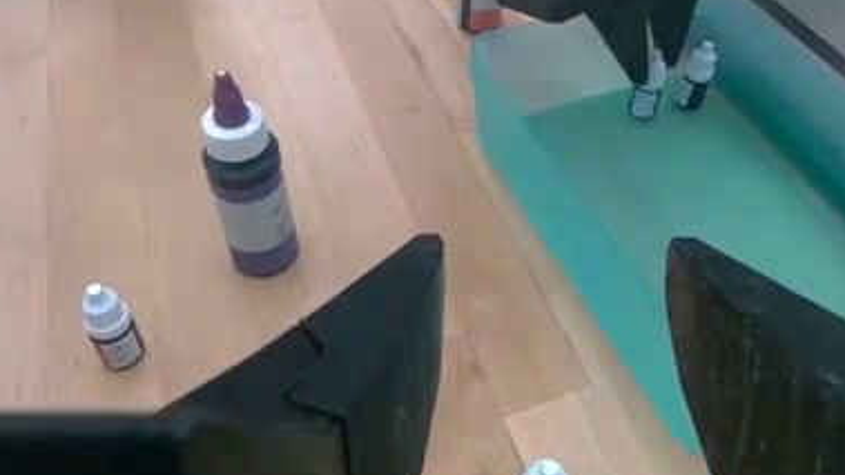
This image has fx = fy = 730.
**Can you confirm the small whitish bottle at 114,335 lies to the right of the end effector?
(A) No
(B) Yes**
(A)

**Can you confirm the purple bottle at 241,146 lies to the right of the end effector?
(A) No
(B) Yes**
(A)

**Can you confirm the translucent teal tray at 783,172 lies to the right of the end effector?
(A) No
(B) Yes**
(B)

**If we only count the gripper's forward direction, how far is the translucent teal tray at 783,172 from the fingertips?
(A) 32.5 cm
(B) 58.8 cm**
(A)

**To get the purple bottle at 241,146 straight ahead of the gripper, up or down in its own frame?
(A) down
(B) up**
(A)

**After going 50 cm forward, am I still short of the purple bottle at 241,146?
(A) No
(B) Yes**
(A)

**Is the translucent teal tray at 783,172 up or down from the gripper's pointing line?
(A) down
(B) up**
(A)

